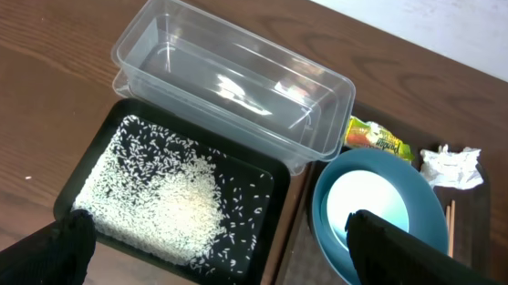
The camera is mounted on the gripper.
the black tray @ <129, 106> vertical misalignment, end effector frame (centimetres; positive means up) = -10.7
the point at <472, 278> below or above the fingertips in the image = below
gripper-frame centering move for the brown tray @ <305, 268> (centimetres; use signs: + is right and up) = (+12.0, -29.3)
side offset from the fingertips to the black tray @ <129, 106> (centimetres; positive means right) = -13.8
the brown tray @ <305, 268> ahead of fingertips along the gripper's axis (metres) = 0.209
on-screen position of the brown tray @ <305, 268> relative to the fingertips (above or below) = below
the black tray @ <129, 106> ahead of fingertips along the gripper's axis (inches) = 13.6
